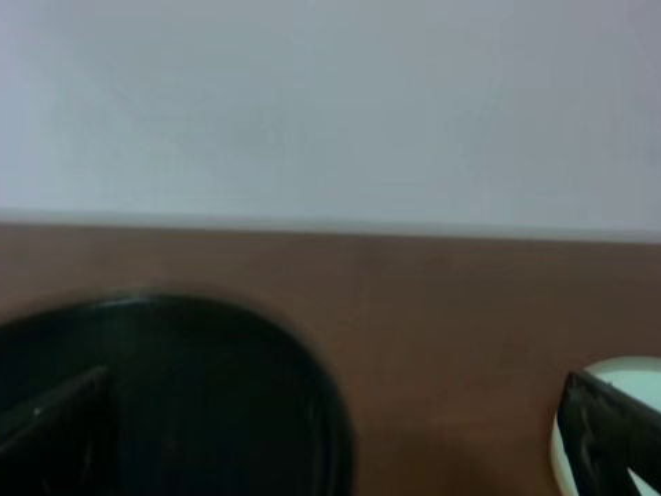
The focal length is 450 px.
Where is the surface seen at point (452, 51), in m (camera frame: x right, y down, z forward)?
(0.148, -0.239, 0.540)

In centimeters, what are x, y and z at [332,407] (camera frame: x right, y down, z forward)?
(0.2, 11.6, 32.6)

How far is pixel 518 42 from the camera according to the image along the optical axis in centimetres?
52.9

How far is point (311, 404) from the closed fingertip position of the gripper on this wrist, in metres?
0.259

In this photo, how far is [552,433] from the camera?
31.7 centimetres

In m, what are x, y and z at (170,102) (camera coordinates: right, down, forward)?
(-0.215, -0.195, 0.598)

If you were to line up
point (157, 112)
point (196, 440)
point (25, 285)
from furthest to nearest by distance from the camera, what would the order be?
point (157, 112)
point (25, 285)
point (196, 440)

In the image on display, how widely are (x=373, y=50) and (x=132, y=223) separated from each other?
0.422 m

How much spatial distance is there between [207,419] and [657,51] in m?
0.626

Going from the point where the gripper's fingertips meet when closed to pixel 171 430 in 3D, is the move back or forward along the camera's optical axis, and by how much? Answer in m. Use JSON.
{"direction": "forward", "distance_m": 0.222}

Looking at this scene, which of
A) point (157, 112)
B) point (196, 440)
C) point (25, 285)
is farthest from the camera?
point (157, 112)

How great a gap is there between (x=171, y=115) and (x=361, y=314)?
15.03 inches

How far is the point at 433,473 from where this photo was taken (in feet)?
0.952

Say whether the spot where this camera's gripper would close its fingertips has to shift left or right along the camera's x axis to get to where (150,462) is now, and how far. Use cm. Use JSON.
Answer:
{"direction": "left", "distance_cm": 11.9}

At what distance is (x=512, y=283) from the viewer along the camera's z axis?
0.507 metres

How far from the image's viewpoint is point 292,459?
11.66 inches

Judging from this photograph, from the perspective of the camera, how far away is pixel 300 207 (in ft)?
2.130

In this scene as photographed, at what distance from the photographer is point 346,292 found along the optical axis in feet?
1.603

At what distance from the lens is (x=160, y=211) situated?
2.208 feet

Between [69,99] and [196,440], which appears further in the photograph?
[69,99]

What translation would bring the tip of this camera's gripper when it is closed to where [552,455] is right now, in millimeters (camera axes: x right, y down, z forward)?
(151, 107, 207)

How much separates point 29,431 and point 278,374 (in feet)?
0.995

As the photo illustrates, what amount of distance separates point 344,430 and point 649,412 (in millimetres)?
262

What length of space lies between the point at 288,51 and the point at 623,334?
48.5cm

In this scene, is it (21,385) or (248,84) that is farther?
(248,84)

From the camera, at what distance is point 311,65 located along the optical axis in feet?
1.842

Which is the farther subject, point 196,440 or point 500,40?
point 500,40
